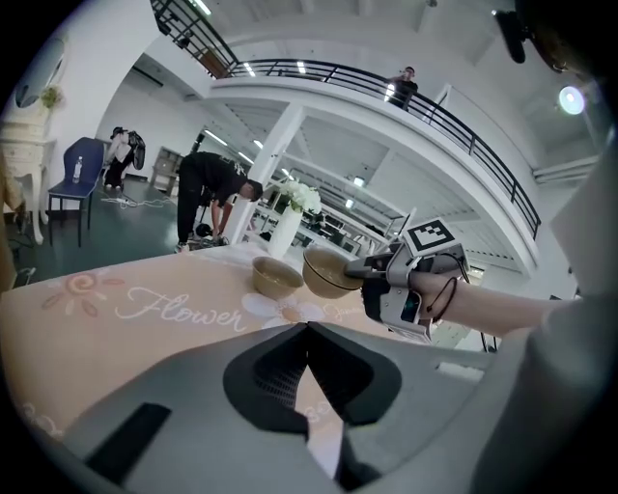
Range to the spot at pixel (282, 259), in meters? Looks like 0.538 m.
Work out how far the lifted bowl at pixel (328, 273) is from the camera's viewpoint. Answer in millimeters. Maybe 286 mm.
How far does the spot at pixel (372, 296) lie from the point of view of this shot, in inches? It's 8.5 in away.
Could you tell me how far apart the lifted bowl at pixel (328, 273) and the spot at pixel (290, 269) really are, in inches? Best guess: 4.1 in.
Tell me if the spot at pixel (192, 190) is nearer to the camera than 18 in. no
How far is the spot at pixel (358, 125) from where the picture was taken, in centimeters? That's 156.8 cm.
